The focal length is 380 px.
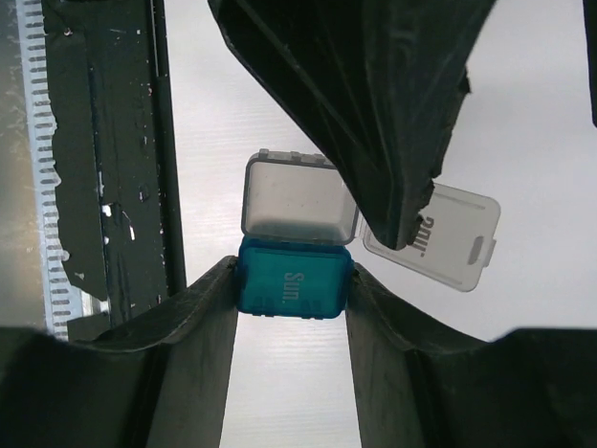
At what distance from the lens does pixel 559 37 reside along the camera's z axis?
13.50 inches

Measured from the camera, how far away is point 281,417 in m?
0.37

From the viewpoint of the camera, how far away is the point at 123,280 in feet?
1.21

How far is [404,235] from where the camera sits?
0.10m

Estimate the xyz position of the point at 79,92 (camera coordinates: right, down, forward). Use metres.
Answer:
(-0.214, -0.129, 0.363)

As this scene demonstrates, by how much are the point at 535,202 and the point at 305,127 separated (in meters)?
0.33

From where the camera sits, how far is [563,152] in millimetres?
346

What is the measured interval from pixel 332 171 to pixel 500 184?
0.29 metres

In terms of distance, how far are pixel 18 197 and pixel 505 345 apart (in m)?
0.45

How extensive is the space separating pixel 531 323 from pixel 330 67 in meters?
0.37

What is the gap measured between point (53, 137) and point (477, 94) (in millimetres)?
412

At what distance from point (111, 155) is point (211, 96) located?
11.5 centimetres

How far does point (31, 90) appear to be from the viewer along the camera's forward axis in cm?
36.5

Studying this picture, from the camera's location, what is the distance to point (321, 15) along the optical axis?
0.07m

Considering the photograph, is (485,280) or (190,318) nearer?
(190,318)

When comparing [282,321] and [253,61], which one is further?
[282,321]

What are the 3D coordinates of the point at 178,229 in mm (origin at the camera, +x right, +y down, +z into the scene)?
(-118, 5, 369)

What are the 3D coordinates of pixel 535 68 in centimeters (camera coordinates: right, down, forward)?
(22.1, -14.5, 34.5)

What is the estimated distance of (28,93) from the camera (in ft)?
1.20

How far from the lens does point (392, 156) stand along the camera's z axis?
0.07m

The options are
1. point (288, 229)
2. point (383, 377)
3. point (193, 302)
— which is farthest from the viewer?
point (288, 229)

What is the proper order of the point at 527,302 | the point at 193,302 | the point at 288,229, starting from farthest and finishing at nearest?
1. the point at 527,302
2. the point at 288,229
3. the point at 193,302
